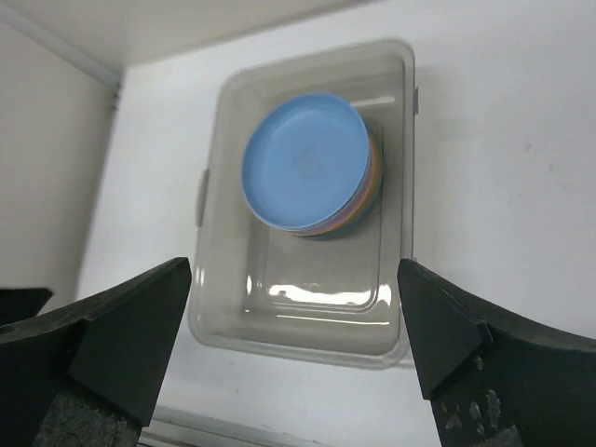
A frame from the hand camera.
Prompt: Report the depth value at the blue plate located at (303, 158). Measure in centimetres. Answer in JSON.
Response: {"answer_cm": 53.4}

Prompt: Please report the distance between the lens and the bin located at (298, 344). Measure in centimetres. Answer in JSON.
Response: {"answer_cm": 52.7}

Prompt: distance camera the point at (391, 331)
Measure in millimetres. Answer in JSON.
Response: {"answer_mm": 478}

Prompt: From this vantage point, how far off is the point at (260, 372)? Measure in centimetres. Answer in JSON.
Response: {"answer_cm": 54.0}

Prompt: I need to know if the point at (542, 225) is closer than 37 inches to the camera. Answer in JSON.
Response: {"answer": true}

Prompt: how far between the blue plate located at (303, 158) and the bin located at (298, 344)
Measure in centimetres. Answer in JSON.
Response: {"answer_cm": 26.9}

